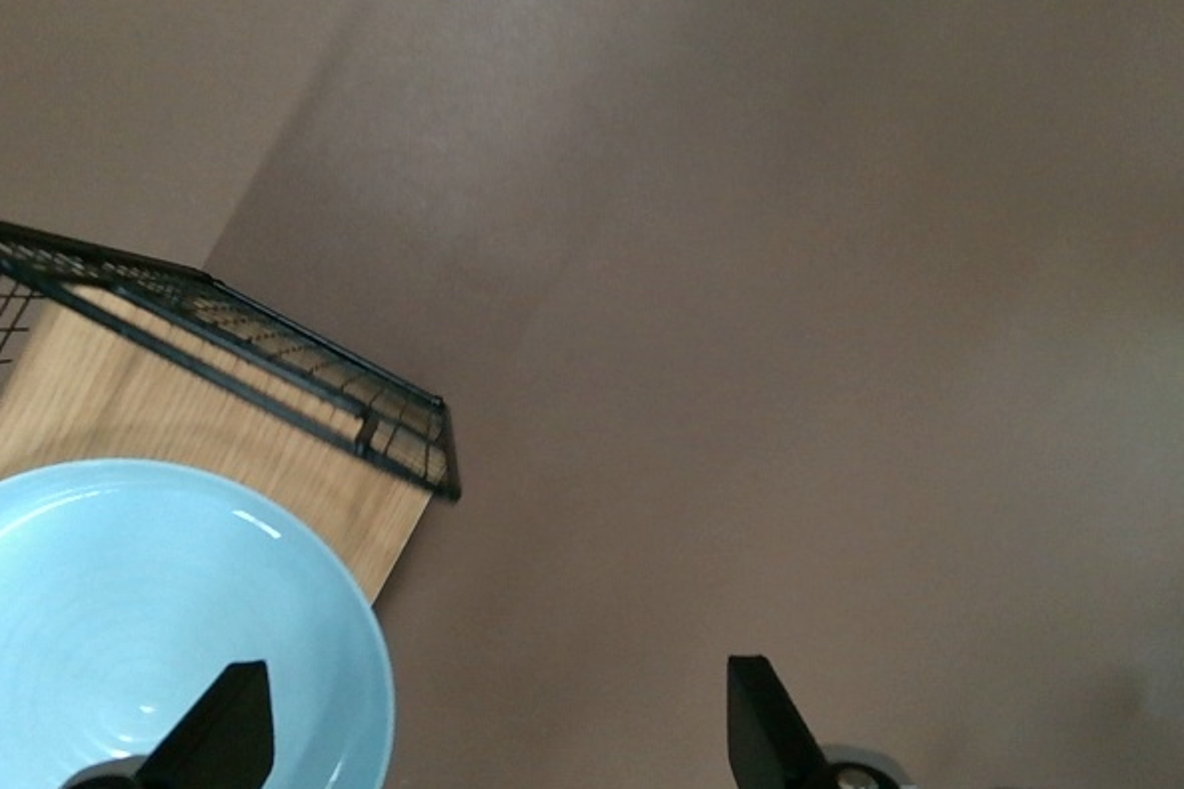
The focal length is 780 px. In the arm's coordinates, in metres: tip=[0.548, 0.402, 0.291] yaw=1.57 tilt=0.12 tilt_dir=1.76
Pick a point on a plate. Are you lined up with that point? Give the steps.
Plate: pixel (104, 646)
Spot straight below the gripper: (470, 443)
Error right in the picture ≈ -0.134 m
Error up in the picture ≈ -0.040 m
Picture right, in the arm's axes = (cos(yaw), sin(yaw)) = (cos(1.57), sin(1.57)) = (0.001, 1.000)
Picture up, in the arm's axes = (-sin(yaw), cos(yaw)) = (-1.000, 0.001)
Move = error right * picture right + error up * picture up = -0.134 * (0.001, 1.000) + (-0.040) * (-1.000, 0.001) = (0.040, -0.134) m
New position = tip + move = (0.548, 0.402) + (0.040, -0.134) = (0.588, 0.268) m
Length of the move = sqrt(0.040^2 + (-0.134)^2) = 0.140 m
Lined up (within 0.02 m)? 0.140 >= 0.02, so no
